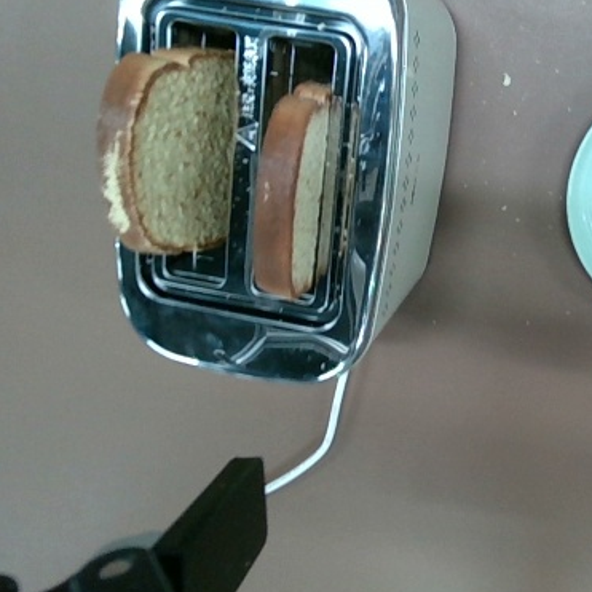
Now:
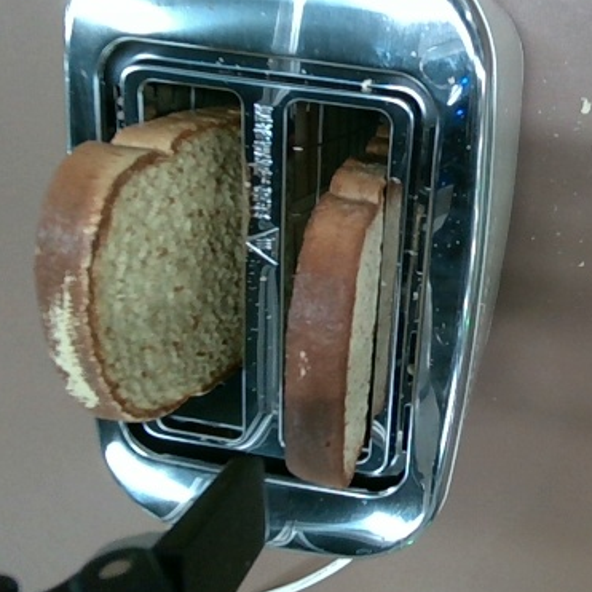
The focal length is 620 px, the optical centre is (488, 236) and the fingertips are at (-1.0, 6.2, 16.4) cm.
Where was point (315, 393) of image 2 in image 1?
[273, 212]
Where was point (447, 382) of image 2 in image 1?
[372, 240]
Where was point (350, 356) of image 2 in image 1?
[298, 193]
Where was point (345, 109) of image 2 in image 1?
[309, 49]
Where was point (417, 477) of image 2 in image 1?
[348, 310]
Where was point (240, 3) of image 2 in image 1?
out of view
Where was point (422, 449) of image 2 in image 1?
[353, 292]
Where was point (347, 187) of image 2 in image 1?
[304, 92]
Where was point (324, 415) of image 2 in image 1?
[279, 232]
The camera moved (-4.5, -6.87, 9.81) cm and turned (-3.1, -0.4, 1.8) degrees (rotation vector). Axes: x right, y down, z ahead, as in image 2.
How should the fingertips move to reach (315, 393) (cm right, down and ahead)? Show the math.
Same point in image 1: (273, 212)
Lens distortion: small
Corrected for the turn = (273, 212) rotated by (3.1, 0.4, -1.8) degrees = (276, 185)
Shift in y = 185 − 393 = -208 px
Pixels from centre = 185 − 236 = -51 px
Depth = (focal length × move down − pixels from centre × move ahead) / shift = (620 × (-6.87) − (-51) × 9.81) / (-208) = (-4259.4 − (-500.31)) / (-208) = -3759.09 / (-208) = 18.1 cm
Right of the camera = (x − centre x) × depth / focal length = (315 − 488) × 18.1 / 620 = -5.1 cm
Down from the camera = (y − centre y) × depth / focal length = (393 − 236) × 18.1 / 620 = 4.6 cm
Offset = (right, down, depth) − fingertips = (-5.1, 4.6, 18.1) − (-1.0, 6.2, 16.4) = (-4.1, -1.6, 1.7) cm
Between the fingers? no
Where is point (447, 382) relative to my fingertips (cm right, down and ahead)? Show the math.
Same point in image 1: (372, 240)
Lens distortion: small
Corrected for the turn = (372, 240) rotated by (3.1, 0.4, -1.8) degrees = (376, 210)
Shift in y = 210 − 382 = -172 px
Pixels from centre = 210 − 236 = -26 px
Depth = (focal length × move down − pixels from centre × move ahead) / shift = (620 × (-6.87) − (-26) × 9.81) / (-172) = (-4259.4 − (-255.06)) / (-172) = -4004.34 / (-172) = 23.3 cm
Right of the camera = (x − centre x) × depth / focal length = (447 − 488) × 23.3 / 620 = -1.5 cm
Down from the camera = (y − centre y) × depth / focal length = (382 − 236) × 23.3 / 620 = 5.5 cm
Offset = (right, down, depth) − fingertips = (-1.5, 5.5, 23.3) − (-1.0, 6.2, 16.4) = (-0.5, -0.7, 6.9) cm
Between the fingers? no
